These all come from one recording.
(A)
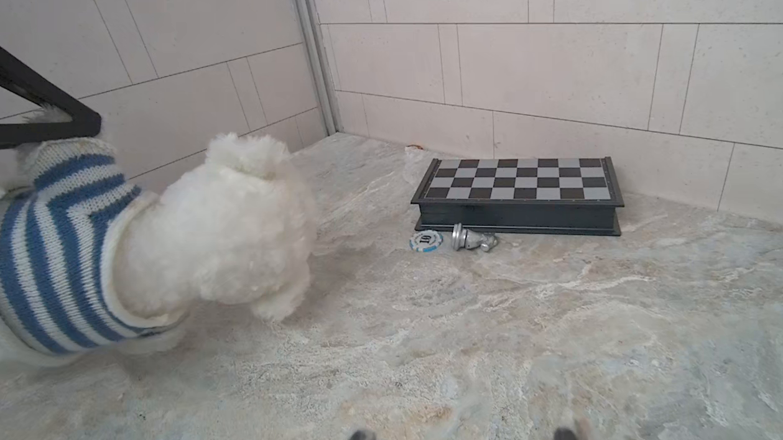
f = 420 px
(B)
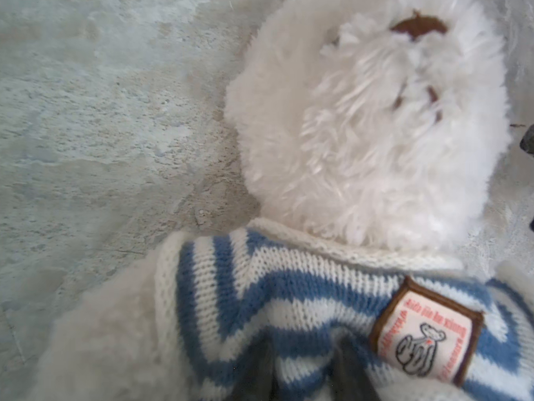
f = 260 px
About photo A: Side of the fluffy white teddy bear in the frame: left.
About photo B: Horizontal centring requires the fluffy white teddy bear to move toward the left.
